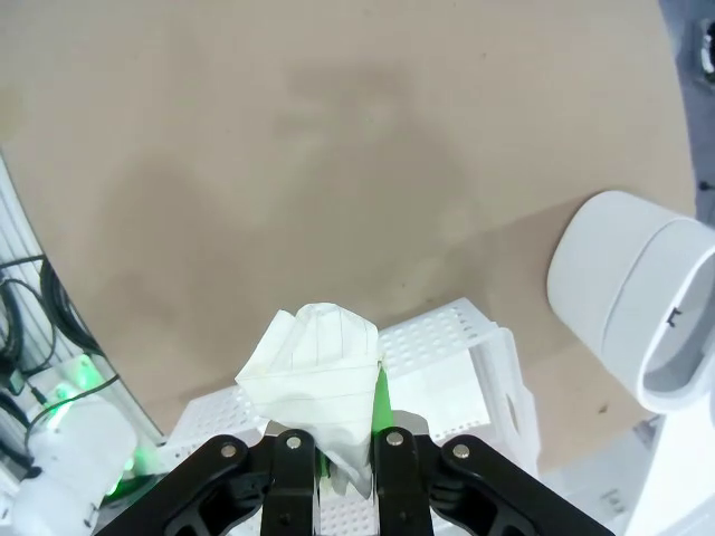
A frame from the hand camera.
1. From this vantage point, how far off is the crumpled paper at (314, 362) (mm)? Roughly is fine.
around 116 mm
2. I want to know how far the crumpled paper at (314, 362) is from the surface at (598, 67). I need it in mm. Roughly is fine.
around 318 mm
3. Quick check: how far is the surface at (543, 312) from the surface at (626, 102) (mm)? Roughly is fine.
around 203 mm
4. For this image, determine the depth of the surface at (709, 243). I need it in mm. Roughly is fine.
around 177 mm
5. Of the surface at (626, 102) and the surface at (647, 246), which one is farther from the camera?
the surface at (626, 102)
